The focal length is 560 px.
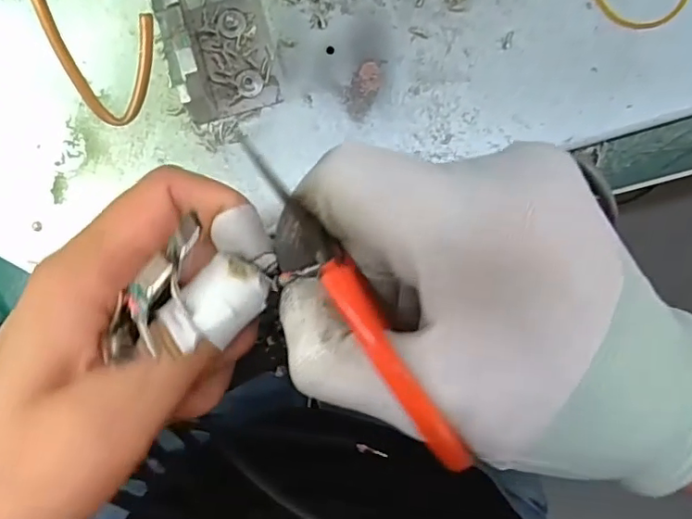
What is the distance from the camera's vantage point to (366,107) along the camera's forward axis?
0.833 feet

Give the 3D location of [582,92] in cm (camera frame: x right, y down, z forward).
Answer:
(10.6, -7.6, 26.3)

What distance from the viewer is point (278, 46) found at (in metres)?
0.25

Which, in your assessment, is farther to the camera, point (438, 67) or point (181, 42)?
point (438, 67)

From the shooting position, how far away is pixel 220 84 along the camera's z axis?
0.24 m

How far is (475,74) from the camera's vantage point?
10.16 inches

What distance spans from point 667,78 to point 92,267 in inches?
10.12

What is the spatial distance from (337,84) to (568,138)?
106mm

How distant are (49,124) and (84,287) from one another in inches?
5.26

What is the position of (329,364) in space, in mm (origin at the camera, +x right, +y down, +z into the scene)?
(-5, 27, 144)

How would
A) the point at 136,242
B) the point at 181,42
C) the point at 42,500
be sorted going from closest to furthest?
the point at 42,500 → the point at 136,242 → the point at 181,42

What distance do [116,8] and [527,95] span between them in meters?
0.19

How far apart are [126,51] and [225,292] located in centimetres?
15.5

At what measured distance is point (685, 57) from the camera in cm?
26.6

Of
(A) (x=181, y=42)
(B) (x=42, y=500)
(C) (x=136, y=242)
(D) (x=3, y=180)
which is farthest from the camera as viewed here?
(D) (x=3, y=180)

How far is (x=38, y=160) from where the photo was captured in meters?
0.24

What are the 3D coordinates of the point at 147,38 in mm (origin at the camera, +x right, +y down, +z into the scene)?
(-61, -68, 169)

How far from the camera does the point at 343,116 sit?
0.831 ft

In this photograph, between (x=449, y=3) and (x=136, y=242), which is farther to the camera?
(x=449, y=3)

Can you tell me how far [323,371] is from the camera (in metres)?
0.14

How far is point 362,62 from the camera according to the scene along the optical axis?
0.25 meters

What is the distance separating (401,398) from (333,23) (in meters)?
0.18
